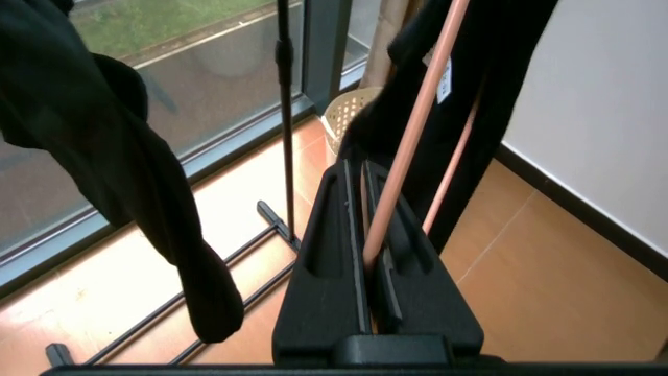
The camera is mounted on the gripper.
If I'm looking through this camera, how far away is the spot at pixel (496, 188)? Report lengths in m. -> ~1.447 m
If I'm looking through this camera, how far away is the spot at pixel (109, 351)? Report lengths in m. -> ~0.978 m
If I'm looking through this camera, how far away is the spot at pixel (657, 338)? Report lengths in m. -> ~1.105 m
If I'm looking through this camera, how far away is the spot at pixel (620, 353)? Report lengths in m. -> ~1.082 m
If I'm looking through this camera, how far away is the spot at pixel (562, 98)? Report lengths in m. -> ~1.215 m
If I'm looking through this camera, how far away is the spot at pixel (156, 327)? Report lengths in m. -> ~1.035 m
